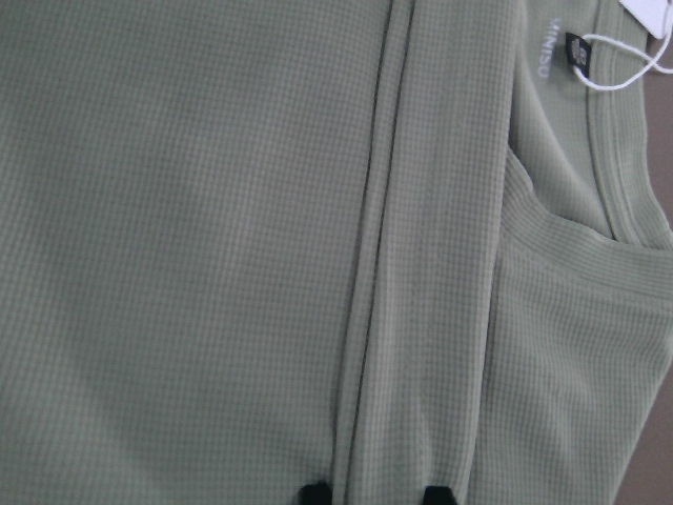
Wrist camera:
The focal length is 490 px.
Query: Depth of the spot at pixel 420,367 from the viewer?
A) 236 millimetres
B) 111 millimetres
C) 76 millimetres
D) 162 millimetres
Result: D
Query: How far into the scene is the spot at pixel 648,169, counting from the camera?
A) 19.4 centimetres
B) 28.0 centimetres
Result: A
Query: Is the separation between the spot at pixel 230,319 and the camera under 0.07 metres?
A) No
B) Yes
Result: A
